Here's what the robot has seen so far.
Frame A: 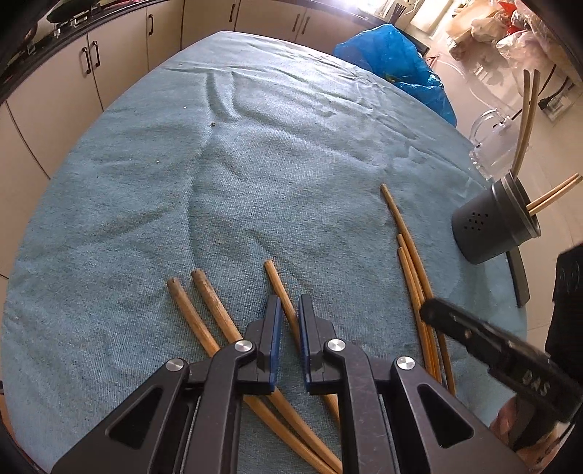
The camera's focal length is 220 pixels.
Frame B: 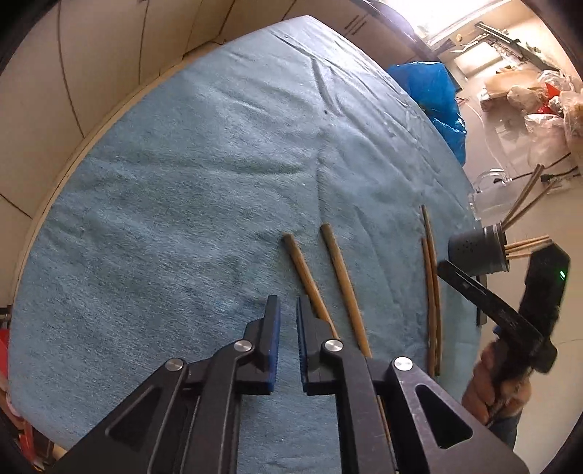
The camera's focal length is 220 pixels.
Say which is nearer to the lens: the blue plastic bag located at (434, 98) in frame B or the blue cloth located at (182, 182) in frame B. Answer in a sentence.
Looking at the blue plastic bag located at (434, 98) in frame B and the blue cloth located at (182, 182) in frame B, the camera sits closer to the blue cloth.
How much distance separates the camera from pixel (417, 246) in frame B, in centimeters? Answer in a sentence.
The photo places pixel (417, 246) in frame B at a depth of 23.7 cm.
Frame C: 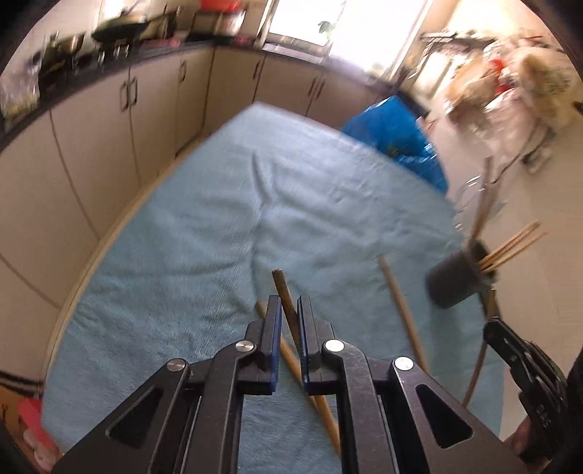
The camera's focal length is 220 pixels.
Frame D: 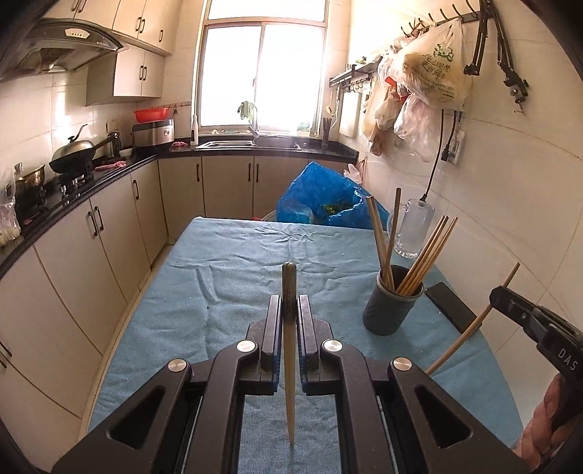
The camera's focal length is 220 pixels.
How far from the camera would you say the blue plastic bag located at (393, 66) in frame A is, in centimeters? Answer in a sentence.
The blue plastic bag located at (393, 66) in frame A is at a depth of 48.3 cm.
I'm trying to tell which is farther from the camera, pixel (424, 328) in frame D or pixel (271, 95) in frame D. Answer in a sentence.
Between pixel (424, 328) in frame D and pixel (271, 95) in frame D, the one lying at greater depth is pixel (271, 95) in frame D.
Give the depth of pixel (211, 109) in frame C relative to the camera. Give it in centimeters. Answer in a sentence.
Seen from the camera, pixel (211, 109) in frame C lies at a depth of 135.3 cm.
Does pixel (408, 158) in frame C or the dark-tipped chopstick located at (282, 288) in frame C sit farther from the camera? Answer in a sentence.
As for pixel (408, 158) in frame C and the dark-tipped chopstick located at (282, 288) in frame C, the farther away is pixel (408, 158) in frame C.
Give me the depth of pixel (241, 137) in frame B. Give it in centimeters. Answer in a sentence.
From the lens, pixel (241, 137) in frame B is about 14.7 cm away.
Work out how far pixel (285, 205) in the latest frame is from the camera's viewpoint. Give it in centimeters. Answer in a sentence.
The z-distance from the camera to pixel (285, 205) in the latest frame is 82.1 cm.
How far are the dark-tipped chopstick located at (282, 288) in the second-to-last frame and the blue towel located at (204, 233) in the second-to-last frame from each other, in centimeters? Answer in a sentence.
In the real scene, the dark-tipped chopstick located at (282, 288) in the second-to-last frame and the blue towel located at (204, 233) in the second-to-last frame are separated by 14.9 cm, point to point.
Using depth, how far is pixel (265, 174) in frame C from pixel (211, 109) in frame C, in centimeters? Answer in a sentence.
The distance of pixel (265, 174) in frame C from pixel (211, 109) in frame C is about 145.2 cm.
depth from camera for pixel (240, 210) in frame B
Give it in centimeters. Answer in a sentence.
The distance between the lens and pixel (240, 210) in frame B is 13.6 cm.
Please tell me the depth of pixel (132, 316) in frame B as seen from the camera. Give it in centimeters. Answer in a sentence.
The camera sees pixel (132, 316) in frame B at a depth of 9.2 cm.
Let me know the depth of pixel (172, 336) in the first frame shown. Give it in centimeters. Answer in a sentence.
The distance from the camera to pixel (172, 336) in the first frame shown is 10.3 cm.
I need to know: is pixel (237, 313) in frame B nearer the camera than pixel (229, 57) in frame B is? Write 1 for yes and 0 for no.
1
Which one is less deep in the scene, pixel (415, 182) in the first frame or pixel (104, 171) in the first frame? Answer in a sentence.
When pixel (415, 182) in the first frame and pixel (104, 171) in the first frame are compared by distance to the camera, the closer is pixel (104, 171) in the first frame.
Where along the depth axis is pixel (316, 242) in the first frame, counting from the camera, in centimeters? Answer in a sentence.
The depth of pixel (316, 242) in the first frame is 15.1 cm.
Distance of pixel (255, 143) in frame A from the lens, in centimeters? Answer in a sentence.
Seen from the camera, pixel (255, 143) in frame A lies at a depth of 17.1 cm.
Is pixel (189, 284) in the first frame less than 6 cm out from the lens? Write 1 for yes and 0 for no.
0
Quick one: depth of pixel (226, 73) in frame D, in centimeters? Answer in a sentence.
From the lens, pixel (226, 73) in frame D is about 156.0 cm away.
